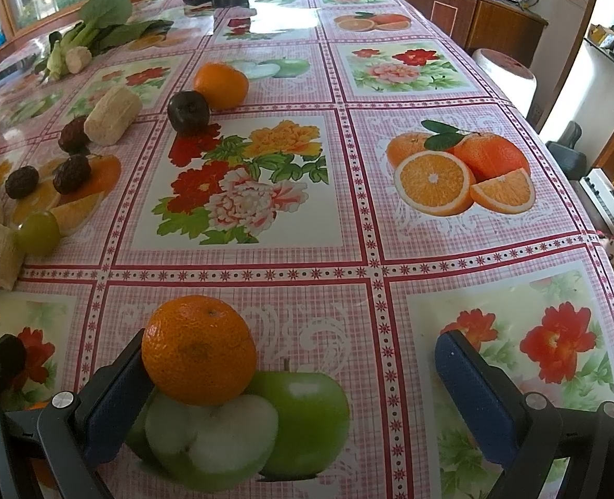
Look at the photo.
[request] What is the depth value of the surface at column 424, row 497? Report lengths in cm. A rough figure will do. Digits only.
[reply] 8
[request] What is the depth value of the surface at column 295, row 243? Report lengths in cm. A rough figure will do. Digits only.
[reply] 13
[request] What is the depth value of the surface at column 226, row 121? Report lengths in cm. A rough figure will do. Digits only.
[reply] 18
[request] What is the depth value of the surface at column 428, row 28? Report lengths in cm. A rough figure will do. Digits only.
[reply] 27
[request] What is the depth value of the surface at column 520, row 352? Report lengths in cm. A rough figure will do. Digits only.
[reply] 10
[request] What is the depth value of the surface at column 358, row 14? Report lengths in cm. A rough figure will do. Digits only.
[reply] 30
